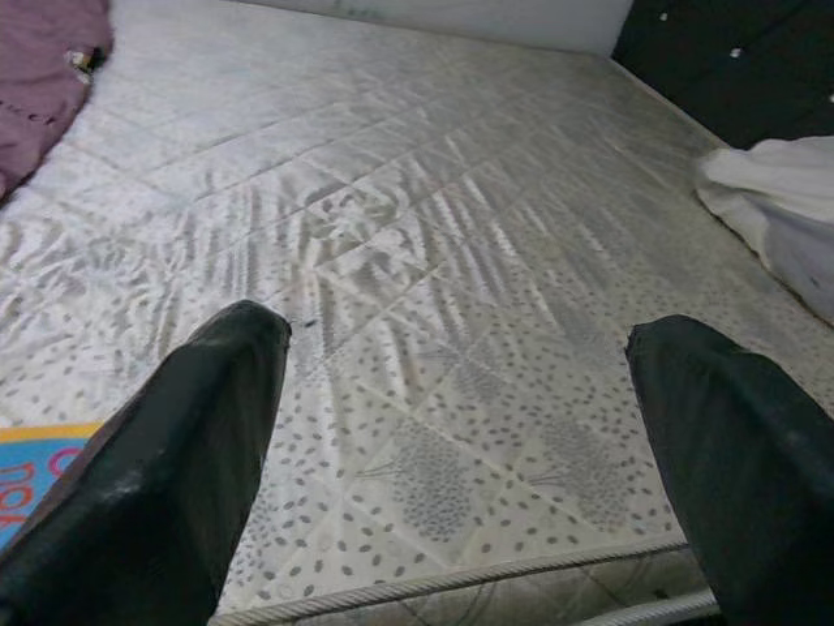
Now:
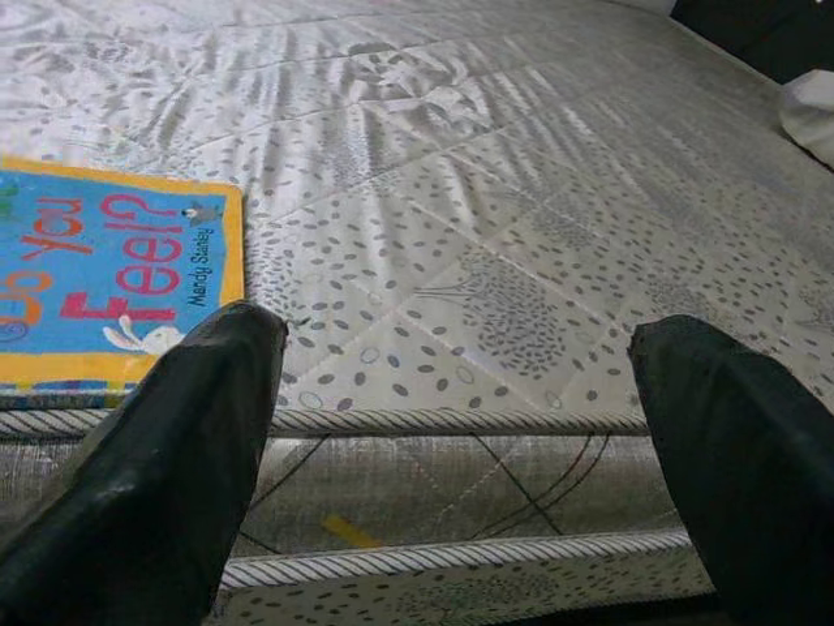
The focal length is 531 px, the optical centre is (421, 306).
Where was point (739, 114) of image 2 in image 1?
[661, 182]
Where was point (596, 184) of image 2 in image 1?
[513, 319]
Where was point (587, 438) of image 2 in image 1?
[480, 586]
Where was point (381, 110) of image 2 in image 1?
[333, 275]
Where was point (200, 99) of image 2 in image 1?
[186, 300]
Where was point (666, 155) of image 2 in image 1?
[581, 263]
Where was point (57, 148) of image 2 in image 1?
[86, 382]
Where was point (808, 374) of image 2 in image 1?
[662, 493]
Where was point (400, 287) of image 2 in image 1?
[347, 474]
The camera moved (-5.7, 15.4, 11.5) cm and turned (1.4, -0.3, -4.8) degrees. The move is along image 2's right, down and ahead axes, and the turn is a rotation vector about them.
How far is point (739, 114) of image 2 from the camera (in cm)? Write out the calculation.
In image 1: (661, 182)
Lens distortion: small
With the camera's turn undone = (661, 182) rotated by (-1.4, 0.3, 4.8) degrees = (672, 216)
Parallax in y = 216 - 114 = 102 px
Pixels from centre = 216 - 306 = -90 px
Depth = (focal length * move down - pixels from centre * move ahead) / parallax = (531 * 15.4 - (-90) * 11.5) / 102 = (8177.4 - (-1035)) / 102 = 9212.4 / 102 = 90.3 cm
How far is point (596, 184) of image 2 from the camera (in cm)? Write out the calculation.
In image 1: (513, 319)
Lens distortion: small
With the camera's turn undone = (513, 319) rotated by (-1.4, 0.3, 4.8) degrees = (514, 340)
Parallax in y = 340 - 184 = 156 px
Pixels from centre = 340 - 306 = 34 px
Depth = (focal length * move down - pixels from centre * move ahead) / parallax = (531 * 15.4 - 34 * 11.5) / 156 = (8177.4 - 391) / 156 = 7786.4 / 156 = 49.9 cm
